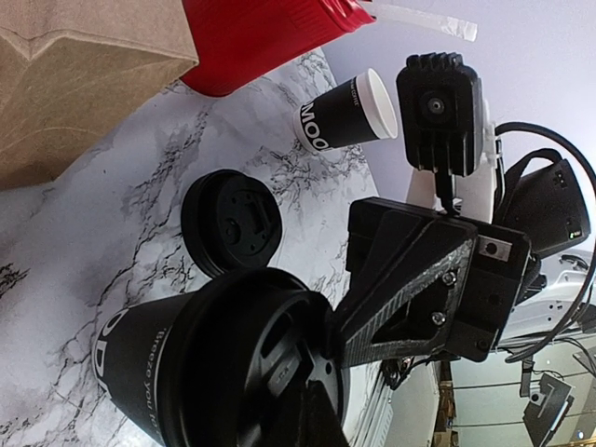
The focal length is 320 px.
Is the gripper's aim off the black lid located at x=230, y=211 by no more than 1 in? No
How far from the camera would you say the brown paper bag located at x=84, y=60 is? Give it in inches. Depth: 2.1 in.
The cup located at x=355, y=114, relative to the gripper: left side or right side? I'm going with right.
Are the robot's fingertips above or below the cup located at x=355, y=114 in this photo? In the photo, the robot's fingertips are below the cup located at x=355, y=114.
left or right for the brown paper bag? Left!
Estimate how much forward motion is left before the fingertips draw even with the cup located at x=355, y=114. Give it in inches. About 11.3 in along the axis.
